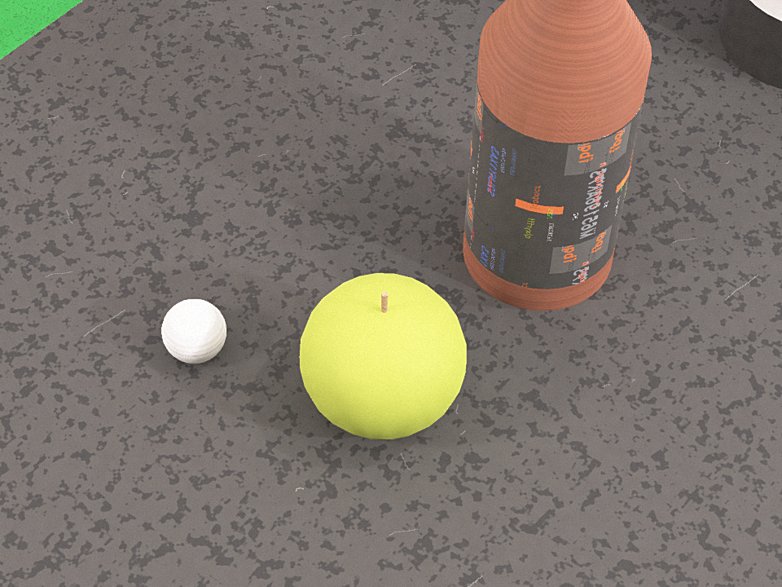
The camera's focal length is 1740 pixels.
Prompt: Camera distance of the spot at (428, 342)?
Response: 65.5 cm

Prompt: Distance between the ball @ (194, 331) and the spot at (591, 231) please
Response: 16.4 cm

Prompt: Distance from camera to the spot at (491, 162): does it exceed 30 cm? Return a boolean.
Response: True

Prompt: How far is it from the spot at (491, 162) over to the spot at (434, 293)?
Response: 5.6 cm

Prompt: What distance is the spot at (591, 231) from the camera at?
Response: 69.9 cm

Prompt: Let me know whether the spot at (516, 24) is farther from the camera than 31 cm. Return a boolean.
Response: True

